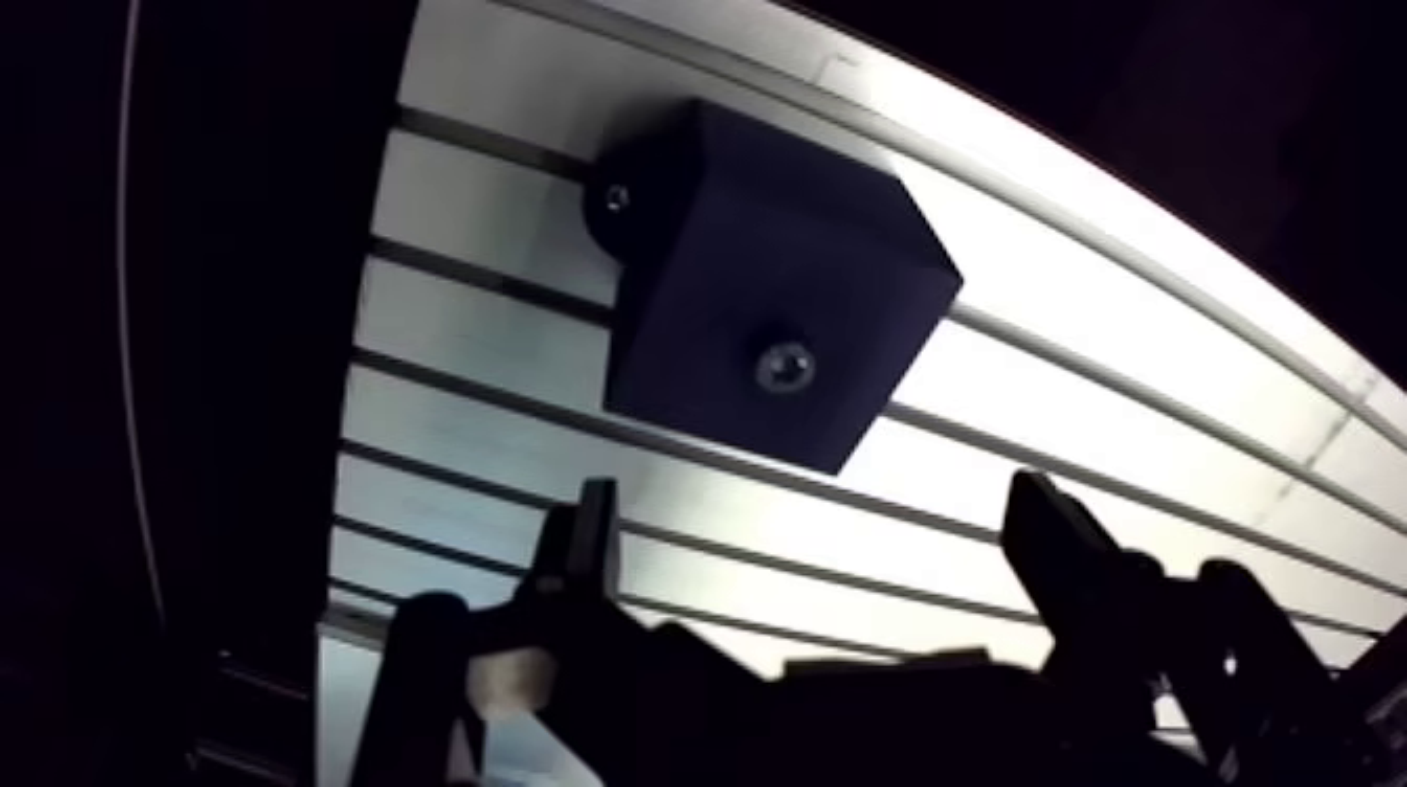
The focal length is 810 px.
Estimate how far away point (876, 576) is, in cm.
37.8
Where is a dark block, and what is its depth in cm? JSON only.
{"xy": [788, 277], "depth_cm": 19.7}
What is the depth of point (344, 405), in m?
0.311
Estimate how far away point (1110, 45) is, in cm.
24.5
